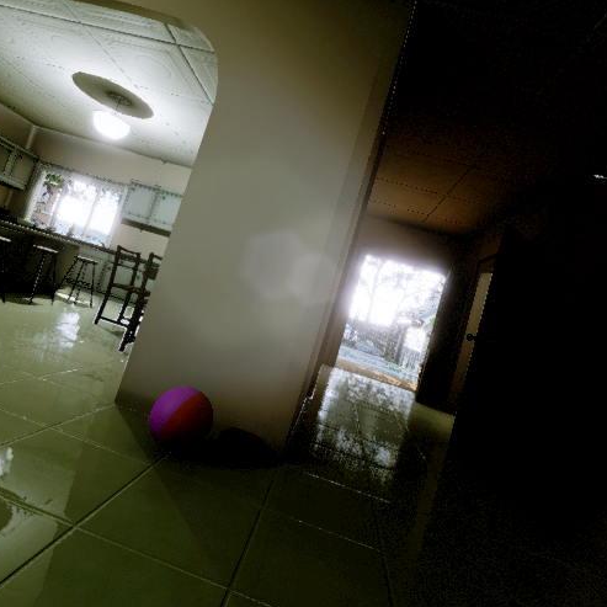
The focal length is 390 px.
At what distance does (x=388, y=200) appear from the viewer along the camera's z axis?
596 cm

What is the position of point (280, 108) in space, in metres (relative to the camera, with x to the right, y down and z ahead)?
(-0.14, -1.17, 2.28)

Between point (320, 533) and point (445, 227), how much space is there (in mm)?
5793

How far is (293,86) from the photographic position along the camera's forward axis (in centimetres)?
227

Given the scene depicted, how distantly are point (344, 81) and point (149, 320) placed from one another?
5.95 ft

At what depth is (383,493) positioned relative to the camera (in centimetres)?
222

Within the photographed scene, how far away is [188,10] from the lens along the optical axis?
2.35 metres

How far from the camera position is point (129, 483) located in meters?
1.55

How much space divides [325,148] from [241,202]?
0.58m

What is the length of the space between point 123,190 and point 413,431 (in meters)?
6.76

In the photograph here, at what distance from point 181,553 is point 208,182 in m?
1.82

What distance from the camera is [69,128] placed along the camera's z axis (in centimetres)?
712

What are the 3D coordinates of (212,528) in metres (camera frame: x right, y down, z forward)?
(-0.32, 0.78, 1.44)

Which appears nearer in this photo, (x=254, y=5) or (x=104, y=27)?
(x=254, y=5)

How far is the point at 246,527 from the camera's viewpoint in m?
1.51

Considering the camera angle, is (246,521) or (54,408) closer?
(246,521)

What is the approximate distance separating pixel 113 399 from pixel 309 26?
253cm

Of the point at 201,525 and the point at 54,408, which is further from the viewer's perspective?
the point at 54,408

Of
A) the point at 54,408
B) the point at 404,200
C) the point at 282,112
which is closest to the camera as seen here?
the point at 54,408

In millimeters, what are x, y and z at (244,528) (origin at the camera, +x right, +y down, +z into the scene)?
(-215, 811, 1498)

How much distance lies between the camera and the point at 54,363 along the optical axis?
8.69 feet

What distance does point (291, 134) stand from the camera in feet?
7.43

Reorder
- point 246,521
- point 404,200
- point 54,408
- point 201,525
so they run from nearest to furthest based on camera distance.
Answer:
point 201,525, point 246,521, point 54,408, point 404,200
